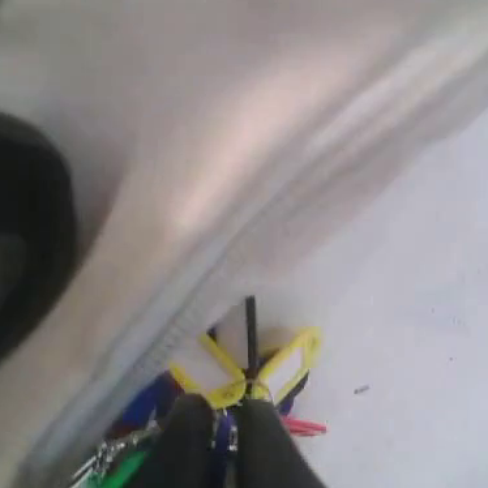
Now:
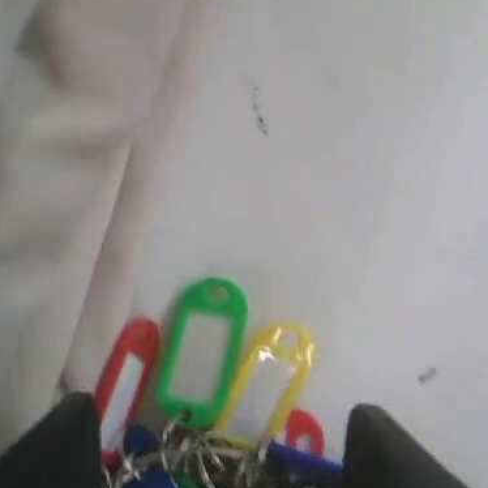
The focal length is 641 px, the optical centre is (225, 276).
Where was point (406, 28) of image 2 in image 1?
[432, 122]
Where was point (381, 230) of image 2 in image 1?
[361, 278]
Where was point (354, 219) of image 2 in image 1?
[344, 265]
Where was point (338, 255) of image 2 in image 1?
[324, 290]
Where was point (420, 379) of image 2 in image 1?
[353, 394]
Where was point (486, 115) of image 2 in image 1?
[466, 209]
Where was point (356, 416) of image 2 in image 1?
on the gripper
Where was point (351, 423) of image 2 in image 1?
on the gripper
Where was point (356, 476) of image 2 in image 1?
on the gripper
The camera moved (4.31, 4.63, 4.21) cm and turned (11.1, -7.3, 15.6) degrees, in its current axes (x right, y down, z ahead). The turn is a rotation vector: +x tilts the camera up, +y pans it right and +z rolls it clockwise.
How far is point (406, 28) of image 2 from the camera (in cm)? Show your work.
Same point in image 1: (432, 122)
Lens distortion: small
Corrected for the turn = (432, 122) rotated by (-11.1, 7.3, -15.6) degrees = (483, 183)
Disparity in y = 183 - 28 = 155 px
Pixels from centre = 183 - 276 = -93 px
Depth = (focal length * move down - pixels from centre * move ahead) / disparity = (641 * 4.63 - (-93) * 4.21) / 155 = (2967.83 - (-391.53)) / 155 = 3359.36 / 155 = 21.7 cm
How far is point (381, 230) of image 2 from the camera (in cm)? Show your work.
Same point in image 1: (361, 278)
Lens distortion: small
Corrected for the turn = (361, 278) rotated by (-11.1, 7.3, -15.6) degrees = (464, 354)
Disparity in y = 354 - 230 = 124 px
Pixels from centre = 354 - 276 = 78 px
Depth = (focal length * move down - pixels from centre * move ahead) / disparity = (641 * 4.63 - 78 * 4.21) / 124 = (2967.83 - 328.38) / 124 = 2639.45 / 124 = 21.3 cm
